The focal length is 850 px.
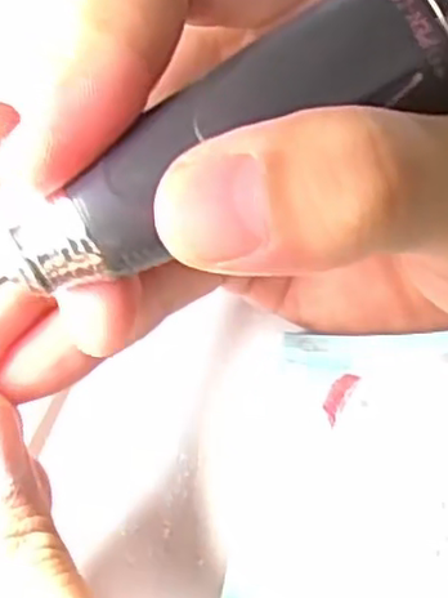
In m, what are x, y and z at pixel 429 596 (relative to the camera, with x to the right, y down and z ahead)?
(0.037, 0.054, 0.154)

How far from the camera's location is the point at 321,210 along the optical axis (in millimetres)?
114

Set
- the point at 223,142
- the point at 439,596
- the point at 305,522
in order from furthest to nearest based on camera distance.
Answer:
the point at 305,522 → the point at 439,596 → the point at 223,142

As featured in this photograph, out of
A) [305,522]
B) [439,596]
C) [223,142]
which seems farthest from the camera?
[305,522]

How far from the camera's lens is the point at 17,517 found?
0.137m

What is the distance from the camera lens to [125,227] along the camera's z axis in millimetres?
125

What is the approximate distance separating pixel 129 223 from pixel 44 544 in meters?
0.054

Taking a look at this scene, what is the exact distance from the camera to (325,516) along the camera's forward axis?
17.6 centimetres

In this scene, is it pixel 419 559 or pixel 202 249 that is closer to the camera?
pixel 202 249

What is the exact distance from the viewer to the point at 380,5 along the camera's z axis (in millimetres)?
130

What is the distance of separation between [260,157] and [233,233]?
0.037 feet

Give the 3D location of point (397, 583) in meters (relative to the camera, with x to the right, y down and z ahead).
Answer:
(0.033, 0.054, 0.160)

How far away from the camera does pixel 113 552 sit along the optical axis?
188 mm

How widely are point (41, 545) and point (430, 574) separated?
0.072m

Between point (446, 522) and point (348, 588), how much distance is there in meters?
0.024

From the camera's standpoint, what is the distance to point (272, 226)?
117 mm

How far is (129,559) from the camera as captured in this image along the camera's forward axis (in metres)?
0.187

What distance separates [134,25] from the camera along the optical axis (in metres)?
0.127

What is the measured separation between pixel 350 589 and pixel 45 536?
6.4 centimetres

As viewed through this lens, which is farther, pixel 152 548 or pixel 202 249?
pixel 152 548

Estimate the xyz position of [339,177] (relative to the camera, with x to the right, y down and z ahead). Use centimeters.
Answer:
(1.5, -1.6, 11.3)

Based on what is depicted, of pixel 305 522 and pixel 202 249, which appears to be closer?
pixel 202 249
